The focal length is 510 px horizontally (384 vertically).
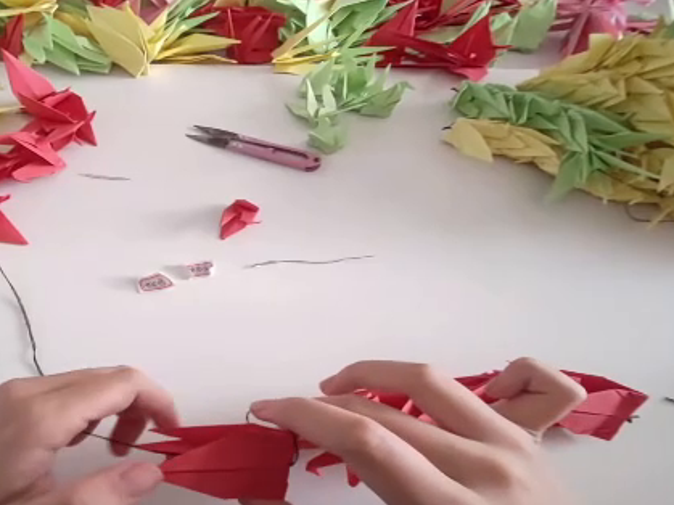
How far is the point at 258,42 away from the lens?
46.8cm

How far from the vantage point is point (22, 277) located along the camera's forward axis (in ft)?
0.869

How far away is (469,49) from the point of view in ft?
1.607

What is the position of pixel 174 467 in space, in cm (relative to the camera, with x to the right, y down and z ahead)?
(-5.5, 9.9, 16.2)

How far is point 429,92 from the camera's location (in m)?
0.489

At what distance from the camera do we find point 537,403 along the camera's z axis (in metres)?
0.204

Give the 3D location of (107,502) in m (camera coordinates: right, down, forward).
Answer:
(-0.067, 0.099, 0.132)

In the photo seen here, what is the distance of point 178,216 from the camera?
32.5cm

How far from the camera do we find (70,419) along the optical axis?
0.156 m

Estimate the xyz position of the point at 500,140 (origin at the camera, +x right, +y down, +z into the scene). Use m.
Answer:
(0.105, -0.104, 0.425)

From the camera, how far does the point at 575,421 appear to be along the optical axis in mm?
280

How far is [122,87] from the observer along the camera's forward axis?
40.1cm
